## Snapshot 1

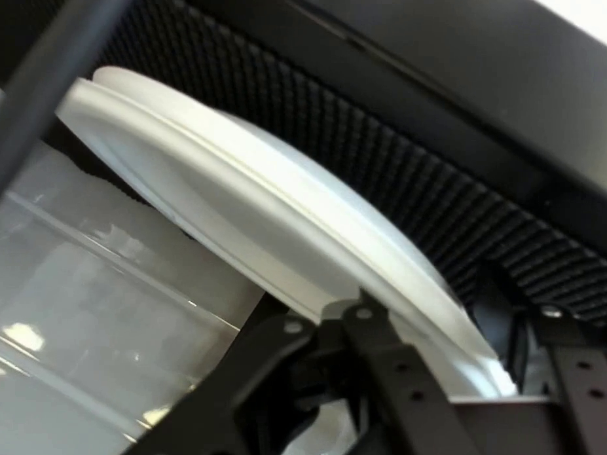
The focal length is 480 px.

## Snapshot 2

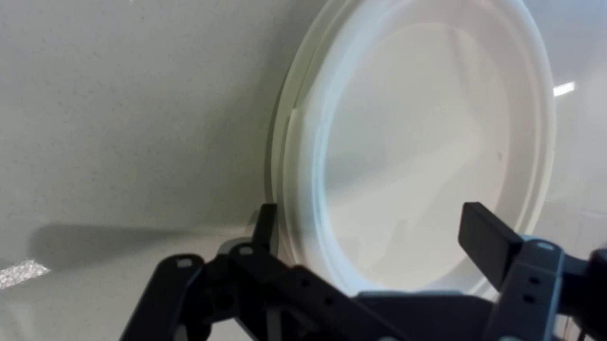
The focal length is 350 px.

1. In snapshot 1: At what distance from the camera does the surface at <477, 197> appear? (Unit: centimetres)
About 15.3 centimeters
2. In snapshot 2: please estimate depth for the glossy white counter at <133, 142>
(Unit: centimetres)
About 14.4 centimeters
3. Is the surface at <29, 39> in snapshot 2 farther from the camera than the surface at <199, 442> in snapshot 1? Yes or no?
Yes
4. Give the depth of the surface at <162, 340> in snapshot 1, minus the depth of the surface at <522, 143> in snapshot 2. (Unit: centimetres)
16.2 centimeters
